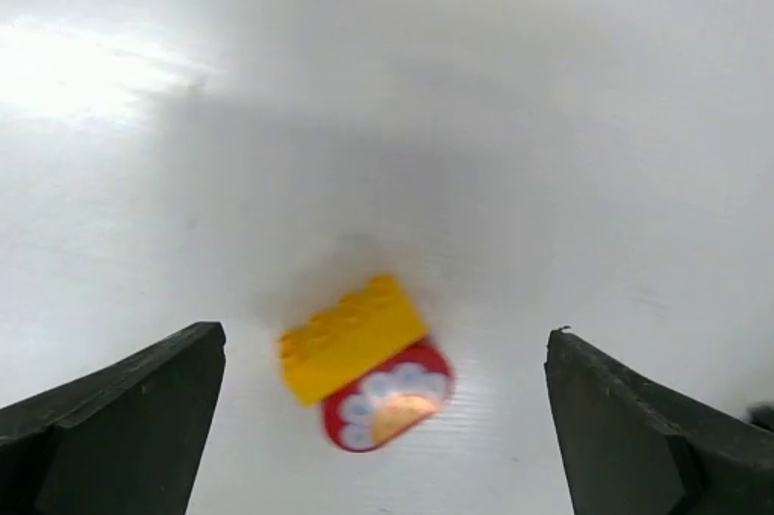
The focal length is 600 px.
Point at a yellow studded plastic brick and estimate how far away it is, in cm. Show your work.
Position in the image: (373, 321)
Opposite edges: (285, 377), (409, 301)
Size in pixels = √((409 − 285)² + (377 − 301)²) = 145 px
Actual size ≈ 6.2 cm
Distance from the camera = focal length × actual size / size in pixels = 600 × 6.2 / 145 = 25.7 cm
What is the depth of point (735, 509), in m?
0.06
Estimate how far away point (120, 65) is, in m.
0.23
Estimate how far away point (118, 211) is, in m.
0.24
